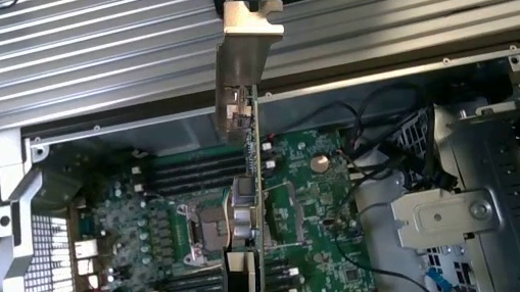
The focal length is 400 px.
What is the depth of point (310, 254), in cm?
42.8
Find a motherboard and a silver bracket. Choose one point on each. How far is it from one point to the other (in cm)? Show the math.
Motherboard: at (158, 216), depth ≈ 44.7 cm
Silver bracket: at (435, 216), depth ≈ 34.7 cm
Difference in the image plane ≈ 25.4 cm
Depth difference = 44.7 - 34.7 = 10.0 cm
Straight-line distance = √(difference in the image plane² + depth difference²) = √(25.4² + 10.0²) = 27.3 cm
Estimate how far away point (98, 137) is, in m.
0.330
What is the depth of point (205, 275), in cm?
43.3
